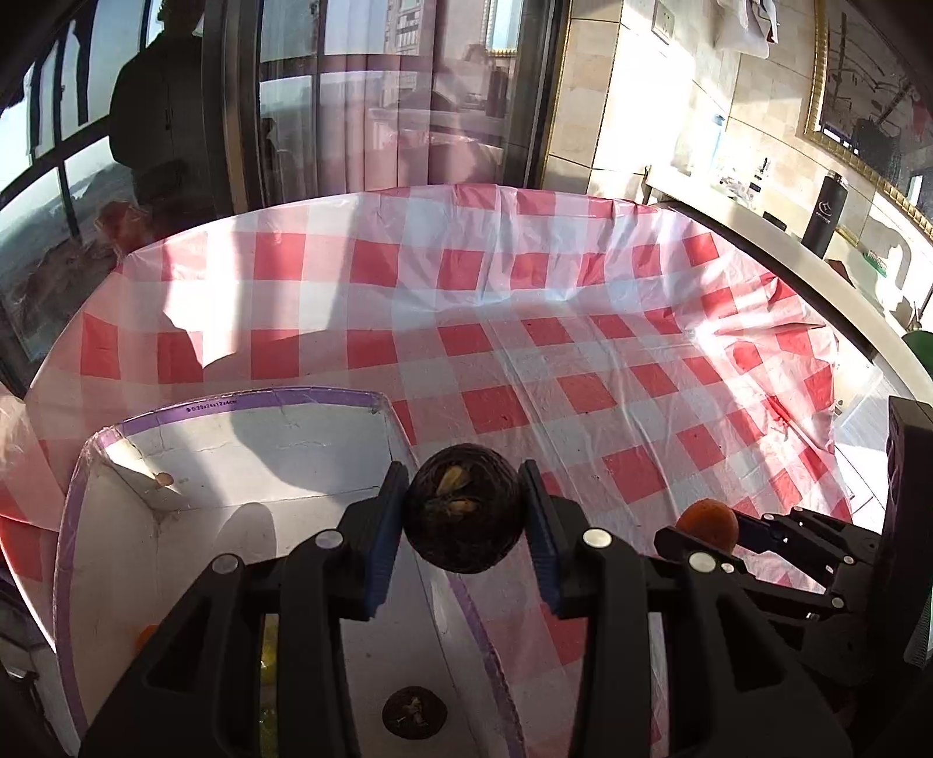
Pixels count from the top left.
Q1. Across, is the dark round fruit located at (465,509) bigger than 2 cm? Return JSON.
A1. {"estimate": true}

Q2. What's the depth to the dark round fruit located at (465,509) in centimeters? Return JSON.
A2. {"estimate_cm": 9.8}

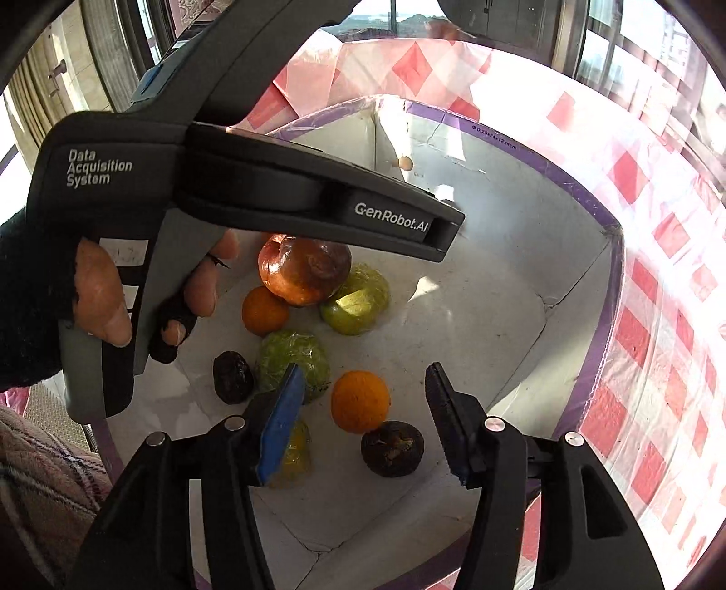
Q3. Across, is the orange located at (361,400) bigger than 8 cm? Return JSON.
A3. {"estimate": false}

Q4. What's the depth to the dark fruit located at (391,449) in centimeters? Return JSON.
A4. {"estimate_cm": 16.0}

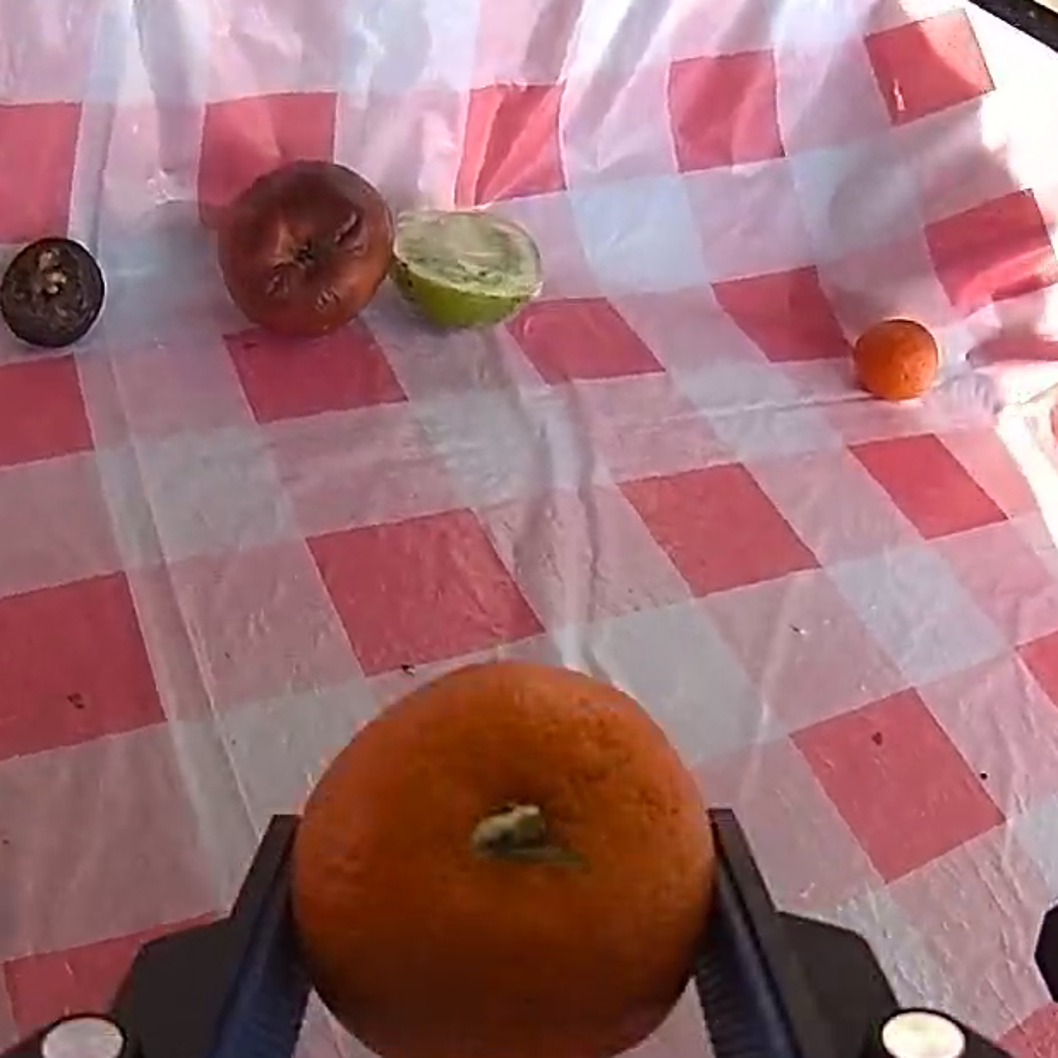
Q5. Across, is the dark red apple bigger than 10 cm? Return JSON.
A5. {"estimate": false}

Q6. What's the depth to the small orange located at (899,357) in centimeters? Return JSON.
A6. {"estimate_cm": 43.4}

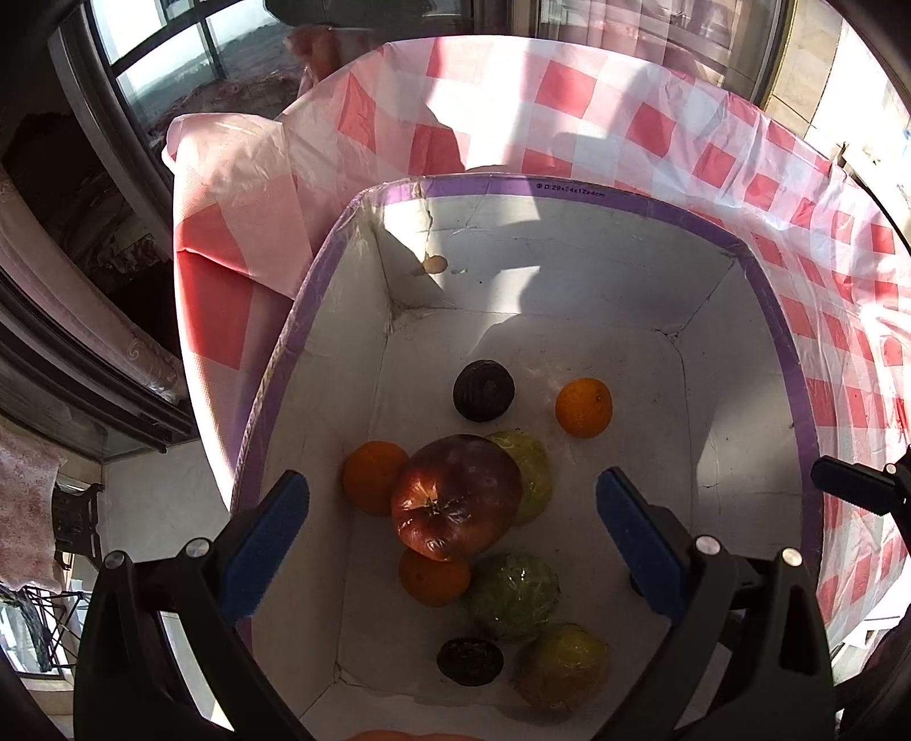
Q7. What's the depth to the dark round fruit located at (485,389) in centimeters? Return JSON.
A7. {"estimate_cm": 21.6}

